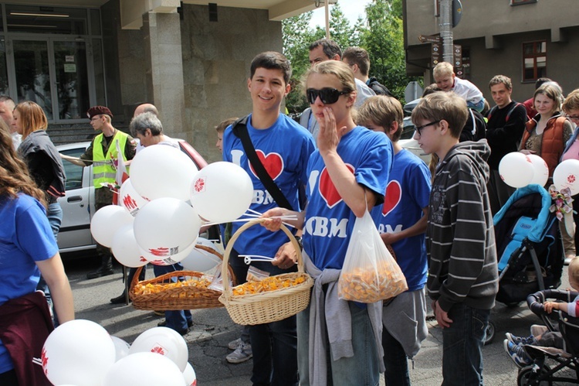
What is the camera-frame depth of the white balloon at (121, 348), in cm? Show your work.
Opposite edges: (111, 335), (116, 361)
Real span across the view ≈ 10.9 cm
Span in pixels = sqrt((116 - 111)^2 + (361 - 335)^2) = 26 px
Focal length ≈ 590 px
Distance = focal length * real span / span in pixels = 590 * 10.9 / 26 = 247.3 cm
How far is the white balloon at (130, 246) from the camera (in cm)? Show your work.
Opposite edges: (122, 226), (139, 267)
Real span across the view ≈ 23.2 cm
Span in pixels = sqrt((139 - 122)^2 + (267 - 226)^2) = 44 px
Distance = focal length * real span / span in pixels = 590 * 23.2 / 44 = 311.1 cm
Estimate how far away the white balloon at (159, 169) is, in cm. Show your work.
Opposite edges: (129, 171), (198, 171)
Real span across the view ≈ 34.0 cm
Span in pixels = 198 - 129 = 69 px
Distance = focal length * real span / span in pixels = 590 * 34.0 / 69 = 290.7 cm
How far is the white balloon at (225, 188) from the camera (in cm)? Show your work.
Opposite edges: (190, 193), (253, 193)
Real span across the view ≈ 28.9 cm
Span in pixels = 253 - 190 = 63 px
Distance = focal length * real span / span in pixels = 590 * 28.9 / 63 = 270.7 cm
